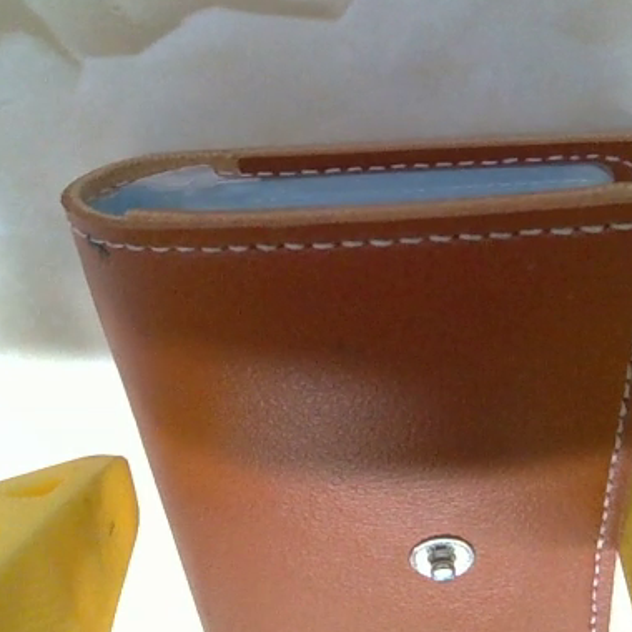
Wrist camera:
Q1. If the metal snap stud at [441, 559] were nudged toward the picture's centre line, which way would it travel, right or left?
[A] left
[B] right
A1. A

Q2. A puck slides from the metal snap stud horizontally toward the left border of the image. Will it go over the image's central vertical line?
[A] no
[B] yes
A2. B

